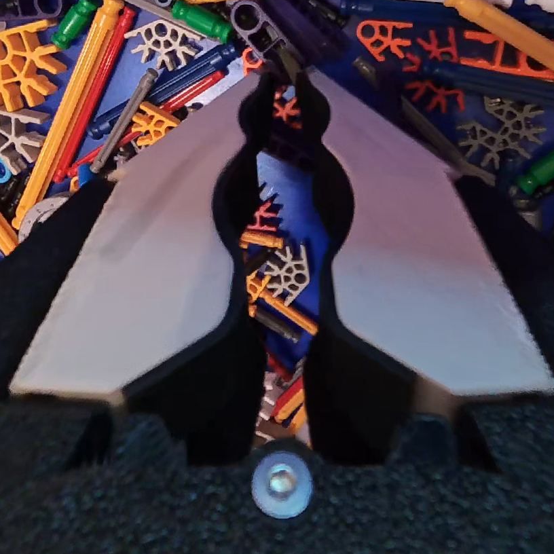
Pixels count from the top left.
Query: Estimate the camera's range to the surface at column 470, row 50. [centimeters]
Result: 13.1 cm
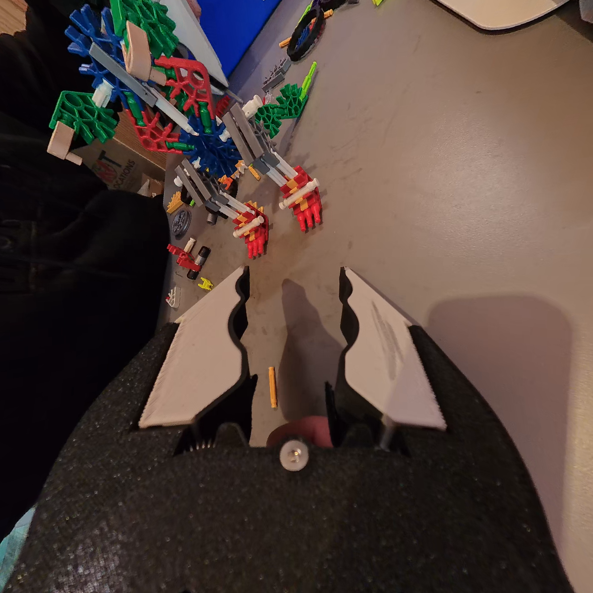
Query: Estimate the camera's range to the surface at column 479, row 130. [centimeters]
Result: 12.6 cm
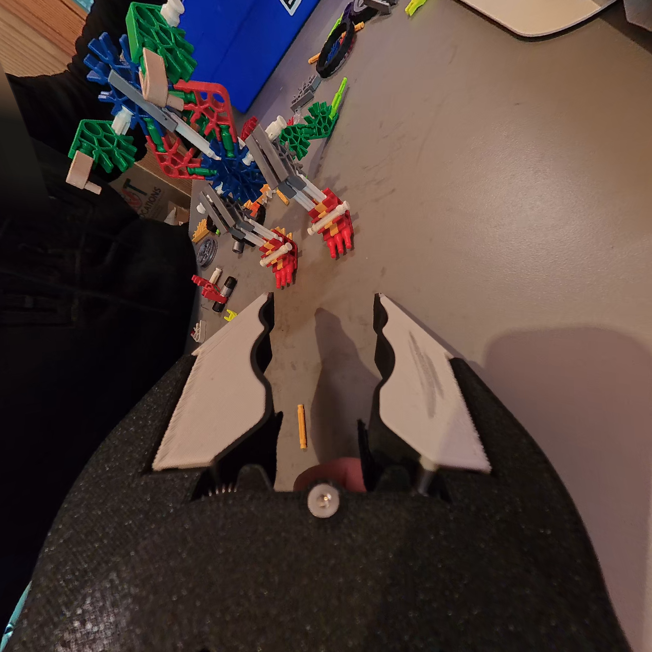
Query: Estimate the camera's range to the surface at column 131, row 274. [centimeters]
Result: 29.2 cm
